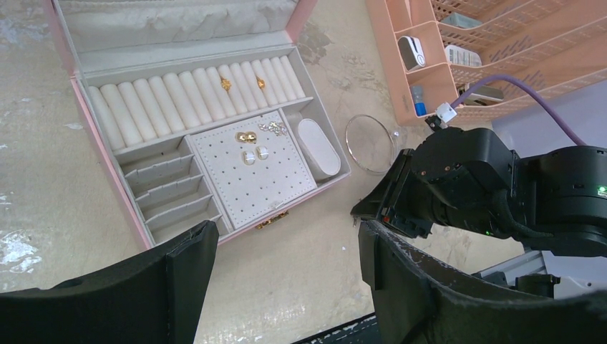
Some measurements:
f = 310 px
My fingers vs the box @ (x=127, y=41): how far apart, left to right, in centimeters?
left: 14.1 centimeters

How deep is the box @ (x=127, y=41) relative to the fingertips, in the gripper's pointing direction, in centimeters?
about 16.9 centimeters

